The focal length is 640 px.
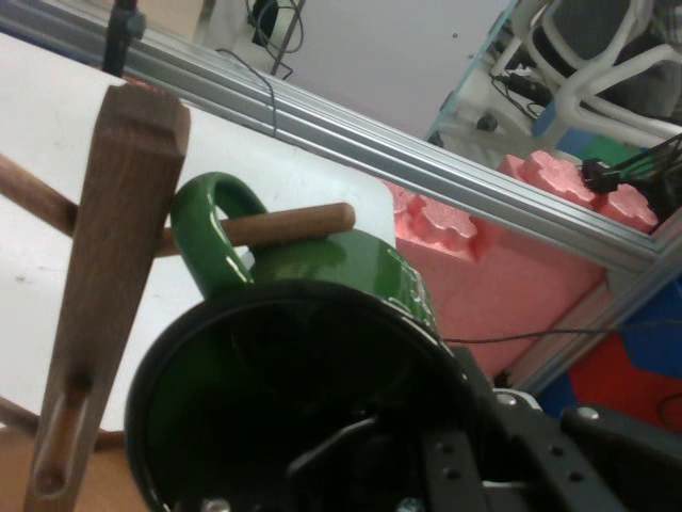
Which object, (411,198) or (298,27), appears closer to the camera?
(298,27)

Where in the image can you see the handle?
(213,229)

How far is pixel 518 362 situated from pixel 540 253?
330 mm

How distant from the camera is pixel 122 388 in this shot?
470 mm

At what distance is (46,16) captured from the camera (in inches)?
31.42

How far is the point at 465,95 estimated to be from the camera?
8.333 ft

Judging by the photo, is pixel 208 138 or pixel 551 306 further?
pixel 551 306

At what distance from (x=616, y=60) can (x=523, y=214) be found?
2.585 feet

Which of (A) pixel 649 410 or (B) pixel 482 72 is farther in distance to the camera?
(B) pixel 482 72

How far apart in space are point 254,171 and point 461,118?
1782mm

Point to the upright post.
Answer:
(107, 287)

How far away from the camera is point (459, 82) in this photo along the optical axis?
111.8 centimetres

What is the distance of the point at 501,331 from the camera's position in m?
1.361

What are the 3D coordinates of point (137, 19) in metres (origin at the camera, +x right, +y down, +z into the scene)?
(-0.226, -0.262, 0.722)

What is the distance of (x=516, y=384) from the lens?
56.04 inches

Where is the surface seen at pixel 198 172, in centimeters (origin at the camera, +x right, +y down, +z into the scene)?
(-14.6, -8.5, 66.0)

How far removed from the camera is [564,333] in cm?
131.7

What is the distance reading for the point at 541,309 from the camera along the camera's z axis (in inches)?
51.69

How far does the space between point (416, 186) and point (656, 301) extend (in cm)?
53.9
